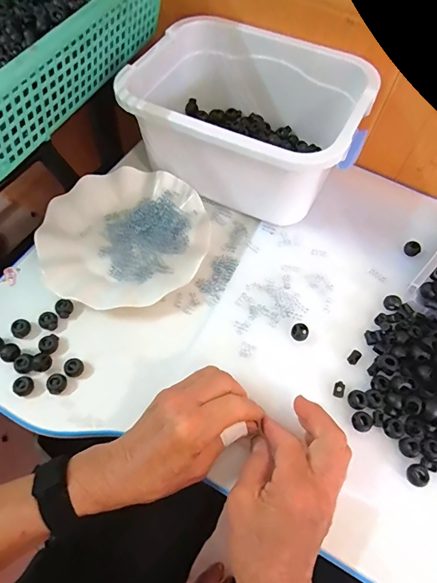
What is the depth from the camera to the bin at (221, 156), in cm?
46.0
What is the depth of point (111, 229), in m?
0.429
